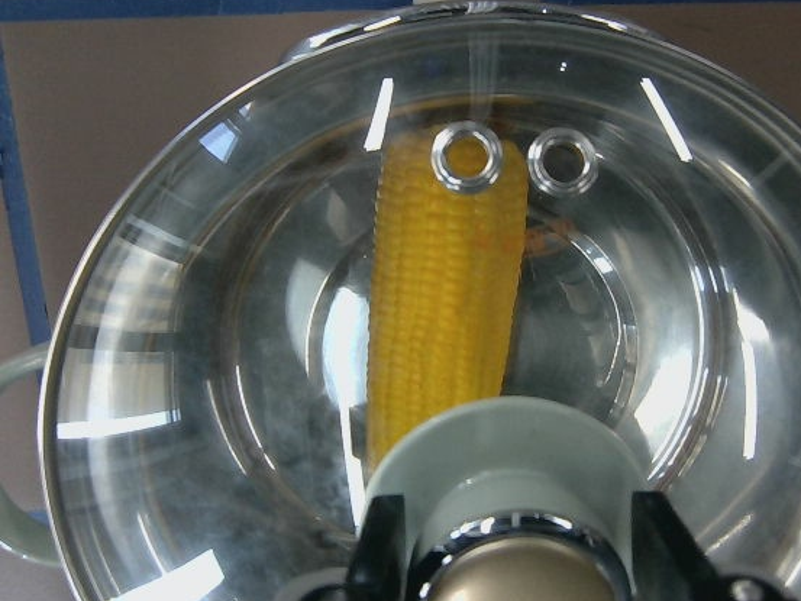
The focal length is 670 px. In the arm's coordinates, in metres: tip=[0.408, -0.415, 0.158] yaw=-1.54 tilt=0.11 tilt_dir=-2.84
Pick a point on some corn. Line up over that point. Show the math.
Corn: at (449, 245)
Where the gripper would land: (517, 528)
Offset right in the image ≈ -0.014 m
Offset up in the image ≈ 0.059 m
Image right, in the arm's axes = (cos(yaw), sin(yaw)) = (cos(-1.54), sin(-1.54)) = (0.031, -1.000)
Image up, in the arm's axes = (-sin(yaw), cos(yaw)) = (1.000, 0.031)
Move = offset right × image right + offset up × image up = -0.014 × (0.031, -1.000) + 0.059 × (1.000, 0.031) = (0.059, 0.016) m
Target = tip + move = (0.408, -0.415) + (0.059, 0.016) = (0.467, -0.399) m
Length of the move = √(0.059² + 0.016²) = 0.061 m
Already lined up (within 0.02 m)? 0.061 ≥ 0.02, so no
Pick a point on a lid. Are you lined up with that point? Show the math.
Lid: at (587, 223)
Where the gripper would land: (517, 528)
Offset right in the image ≈ 0.039 m
Offset up in the image ≈ 0.059 m
Image right, in the arm's axes = (cos(yaw), sin(yaw)) = (cos(-1.54), sin(-1.54)) = (0.031, -1.000)
Image up, in the arm's axes = (-sin(yaw), cos(yaw)) = (1.000, 0.031)
Move = offset right × image right + offset up × image up = 0.039 × (0.031, -1.000) + 0.059 × (1.000, 0.031) = (0.060, -0.037) m
Target = tip + move = (0.408, -0.415) + (0.060, -0.037) = (0.468, -0.452) m
Length of the move = √(0.060² + (-0.037)²) = 0.070 m
Lined up (within 0.02 m)? 0.070 ≥ 0.02, so no
